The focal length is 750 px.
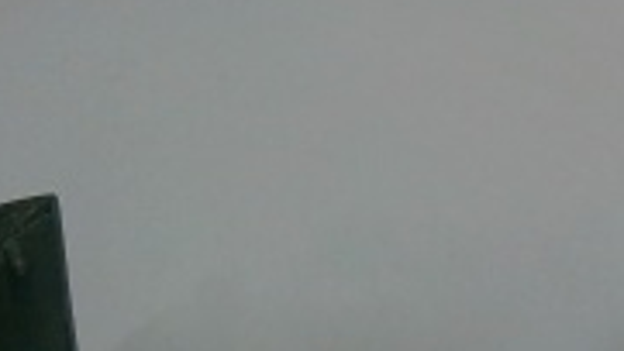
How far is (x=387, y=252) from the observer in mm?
172

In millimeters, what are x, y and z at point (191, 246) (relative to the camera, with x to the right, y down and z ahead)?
(-28, 17, 177)

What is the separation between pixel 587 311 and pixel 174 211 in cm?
9.9

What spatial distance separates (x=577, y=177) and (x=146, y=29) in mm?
139

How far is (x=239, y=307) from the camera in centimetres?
16.4

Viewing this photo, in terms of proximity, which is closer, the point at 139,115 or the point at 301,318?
the point at 301,318

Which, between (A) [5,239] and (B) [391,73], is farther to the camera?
(B) [391,73]

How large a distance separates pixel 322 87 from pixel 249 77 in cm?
2.2

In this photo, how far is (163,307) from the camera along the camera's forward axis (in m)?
0.165

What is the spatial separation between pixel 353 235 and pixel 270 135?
4.1cm

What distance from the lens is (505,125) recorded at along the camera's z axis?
20.1 centimetres

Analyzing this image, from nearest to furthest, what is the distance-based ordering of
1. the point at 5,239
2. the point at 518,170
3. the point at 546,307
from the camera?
the point at 5,239 < the point at 546,307 < the point at 518,170

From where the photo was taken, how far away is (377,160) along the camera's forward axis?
0.194 metres

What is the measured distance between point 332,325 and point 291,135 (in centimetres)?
6.1

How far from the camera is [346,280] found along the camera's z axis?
0.167 m

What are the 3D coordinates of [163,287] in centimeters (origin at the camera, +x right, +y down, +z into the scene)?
(-3.3, 2.5, 16.8)

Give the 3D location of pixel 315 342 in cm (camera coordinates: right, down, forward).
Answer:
(0.1, 3.5, 15.6)

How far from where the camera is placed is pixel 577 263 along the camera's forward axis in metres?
0.167

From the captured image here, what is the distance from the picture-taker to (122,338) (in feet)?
0.524

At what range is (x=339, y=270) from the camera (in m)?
0.169

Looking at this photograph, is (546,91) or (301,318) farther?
(546,91)

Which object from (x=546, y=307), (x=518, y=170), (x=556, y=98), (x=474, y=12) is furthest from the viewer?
(x=474, y=12)

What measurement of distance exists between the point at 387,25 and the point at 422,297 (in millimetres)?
104
